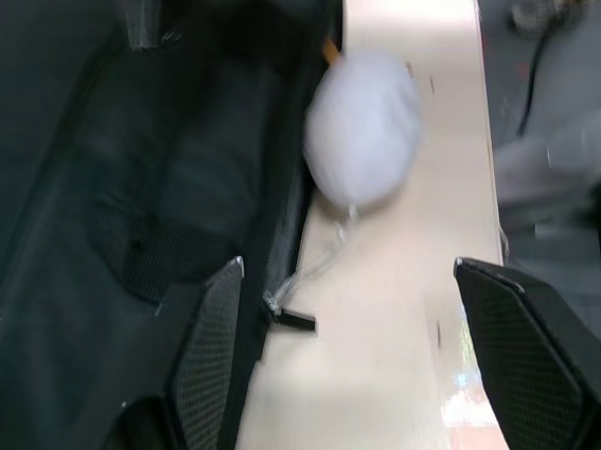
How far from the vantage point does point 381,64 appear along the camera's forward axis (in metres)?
0.208

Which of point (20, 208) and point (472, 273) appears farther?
point (20, 208)

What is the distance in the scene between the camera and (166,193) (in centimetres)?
17.6

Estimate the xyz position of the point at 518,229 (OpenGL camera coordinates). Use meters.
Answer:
(0.247, -0.005, -0.464)

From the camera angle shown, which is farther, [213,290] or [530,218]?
[530,218]

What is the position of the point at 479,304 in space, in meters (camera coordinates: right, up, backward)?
(0.038, -0.017, -0.087)

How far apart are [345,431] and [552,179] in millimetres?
336

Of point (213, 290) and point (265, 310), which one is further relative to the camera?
point (265, 310)

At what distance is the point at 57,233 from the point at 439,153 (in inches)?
6.92

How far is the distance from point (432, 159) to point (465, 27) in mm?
103

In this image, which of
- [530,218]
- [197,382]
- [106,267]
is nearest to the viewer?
[197,382]

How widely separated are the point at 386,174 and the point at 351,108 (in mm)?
35

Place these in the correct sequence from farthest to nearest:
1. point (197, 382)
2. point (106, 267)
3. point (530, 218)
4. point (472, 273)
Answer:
point (530, 218) > point (106, 267) > point (472, 273) > point (197, 382)

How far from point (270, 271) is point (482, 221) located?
100mm

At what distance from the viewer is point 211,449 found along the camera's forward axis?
0.071 metres

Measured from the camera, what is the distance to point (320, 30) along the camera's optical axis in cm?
22.6

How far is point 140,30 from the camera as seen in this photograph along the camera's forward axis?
145 millimetres

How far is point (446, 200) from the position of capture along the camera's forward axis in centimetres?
19.8

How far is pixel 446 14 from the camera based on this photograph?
259 millimetres

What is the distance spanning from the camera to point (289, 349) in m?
0.177

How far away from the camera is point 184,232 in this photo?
0.171 metres

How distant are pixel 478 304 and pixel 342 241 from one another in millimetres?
109

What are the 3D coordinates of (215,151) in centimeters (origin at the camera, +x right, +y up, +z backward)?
(-3.8, 3.3, -18.8)
